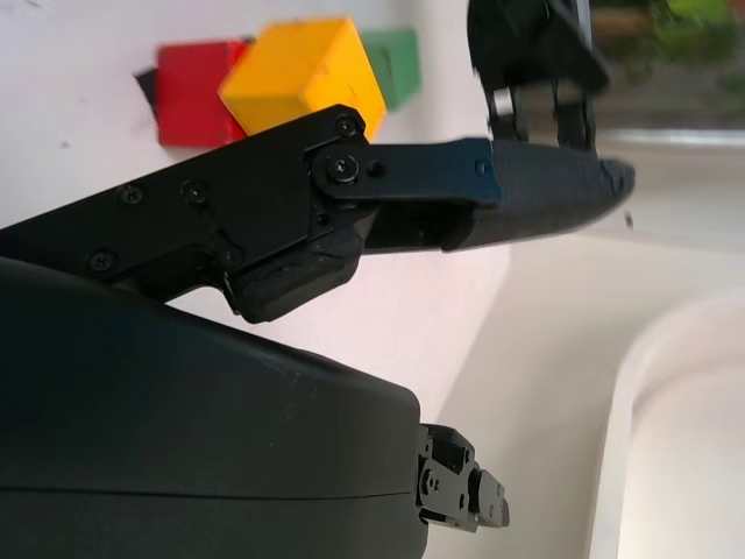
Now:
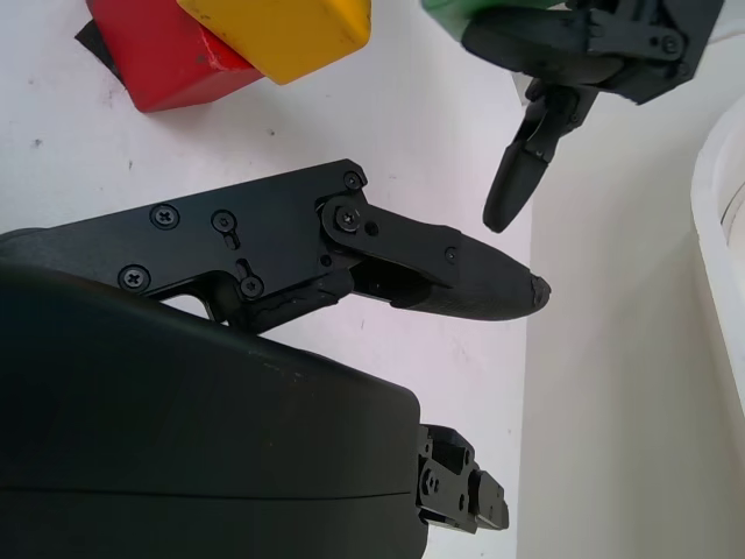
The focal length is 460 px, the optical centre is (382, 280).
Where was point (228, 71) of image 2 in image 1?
hidden
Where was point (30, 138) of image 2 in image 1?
[60, 140]
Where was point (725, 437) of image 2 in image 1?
out of view
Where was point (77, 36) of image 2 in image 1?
[136, 75]
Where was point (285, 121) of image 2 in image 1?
hidden
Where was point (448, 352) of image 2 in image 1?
hidden
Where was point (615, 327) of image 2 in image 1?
[516, 457]
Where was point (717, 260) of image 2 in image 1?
[618, 434]
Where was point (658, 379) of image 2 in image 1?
[534, 520]
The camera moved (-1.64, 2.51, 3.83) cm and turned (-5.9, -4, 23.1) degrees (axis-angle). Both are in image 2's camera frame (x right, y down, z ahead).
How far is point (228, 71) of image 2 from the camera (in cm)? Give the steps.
Same point in image 1: hidden, so can't triangulate
Estimated depth ≈ 16.9 cm
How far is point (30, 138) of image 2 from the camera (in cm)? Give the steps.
Same point in image 1: (60, 140)
Lens distortion: small
Without the rotation = (60, 140) rotated by (5.9, 4, -23.1) degrees = (62, 226)
Disparity in y = 226 - 138 = 88 px
Pixels from centre = 226 - 280 = -54 px
Depth = (focal length · move down - pixels from centre · move ahead) / disparity = (460 · 2.51 - (-54) · 3.83) / 88 = (1154.6 - (-206.82)) / 88 = 1361.42 / 88 = 15.5 cm
